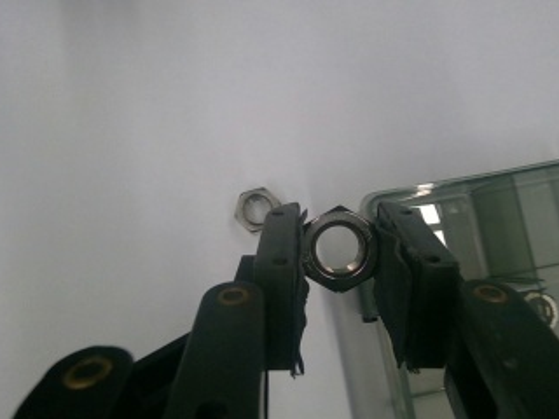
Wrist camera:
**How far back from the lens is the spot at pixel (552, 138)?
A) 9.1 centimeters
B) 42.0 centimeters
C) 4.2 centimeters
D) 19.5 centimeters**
D

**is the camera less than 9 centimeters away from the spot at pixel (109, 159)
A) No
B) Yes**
A

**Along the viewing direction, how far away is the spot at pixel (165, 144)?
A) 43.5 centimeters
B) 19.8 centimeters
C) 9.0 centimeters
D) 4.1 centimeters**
B

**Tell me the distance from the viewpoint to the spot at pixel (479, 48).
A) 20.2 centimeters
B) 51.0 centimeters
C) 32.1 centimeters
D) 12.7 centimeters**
A

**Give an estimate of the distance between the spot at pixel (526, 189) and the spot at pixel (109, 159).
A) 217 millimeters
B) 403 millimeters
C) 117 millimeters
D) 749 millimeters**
A

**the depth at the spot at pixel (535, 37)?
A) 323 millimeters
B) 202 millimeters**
B

